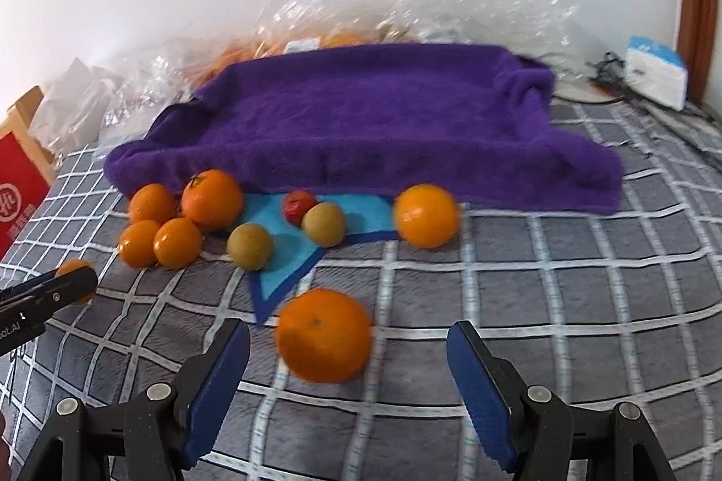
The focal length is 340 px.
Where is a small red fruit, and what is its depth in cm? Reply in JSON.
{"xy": [299, 201], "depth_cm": 19.8}
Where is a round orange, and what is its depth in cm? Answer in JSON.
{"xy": [323, 330], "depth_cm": 12.9}
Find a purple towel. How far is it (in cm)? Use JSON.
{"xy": [384, 119], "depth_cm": 27.1}
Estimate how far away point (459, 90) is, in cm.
29.2
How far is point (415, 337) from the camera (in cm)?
14.6
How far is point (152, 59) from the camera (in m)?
0.39
